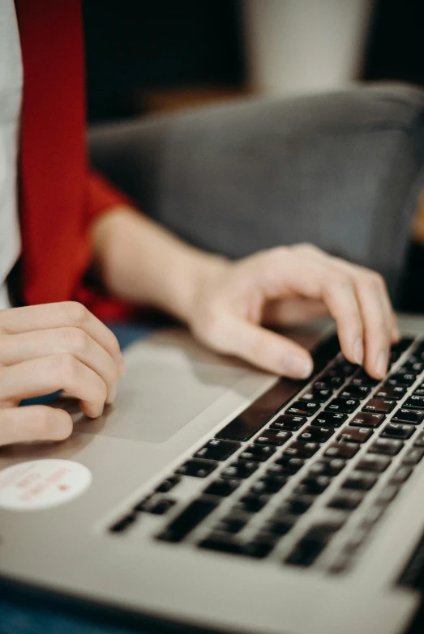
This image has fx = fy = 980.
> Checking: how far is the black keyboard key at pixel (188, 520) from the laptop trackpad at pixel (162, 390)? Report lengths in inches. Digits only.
6.4
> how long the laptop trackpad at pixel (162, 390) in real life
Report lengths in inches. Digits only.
4.1
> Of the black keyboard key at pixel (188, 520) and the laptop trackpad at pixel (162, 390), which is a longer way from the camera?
laptop trackpad
